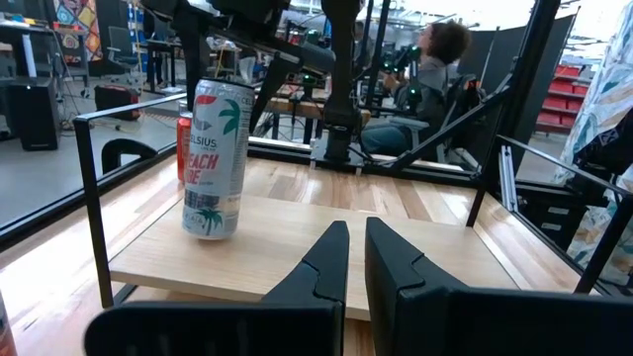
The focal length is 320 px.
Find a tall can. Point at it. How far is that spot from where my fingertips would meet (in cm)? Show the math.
Where the fingertips would meet: pixel (348, 236), depth ≈ 11.0 cm
Tall can: pixel (215, 159), depth ≈ 29.9 cm
Forward = object depth − fingertip depth = 29.9 − 11.0 = 18.9 cm
Right of the fingertips ≈ -10.7 cm
Down from the fingertips ≈ -3.9 cm
Distance = √(forward² + right² + down²) = √(18.9² + (-10.7)² + (-3.9)²) = 22.1 cm
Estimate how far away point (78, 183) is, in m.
2.417
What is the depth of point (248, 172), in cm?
67.9
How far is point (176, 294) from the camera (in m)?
0.329
